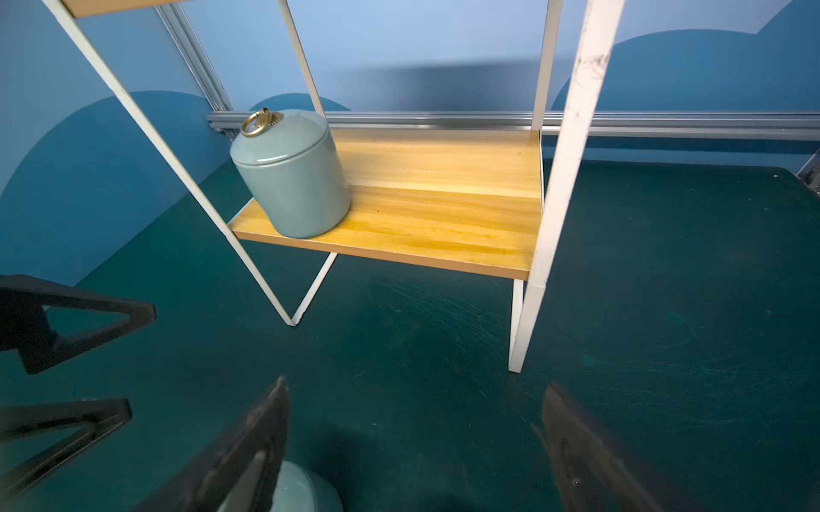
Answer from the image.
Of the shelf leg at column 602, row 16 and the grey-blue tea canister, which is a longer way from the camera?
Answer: The farther one is the grey-blue tea canister.
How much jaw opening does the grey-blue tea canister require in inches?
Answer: 2.9 in
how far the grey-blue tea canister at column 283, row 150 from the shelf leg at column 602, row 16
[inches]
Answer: About 7.9 in apart.
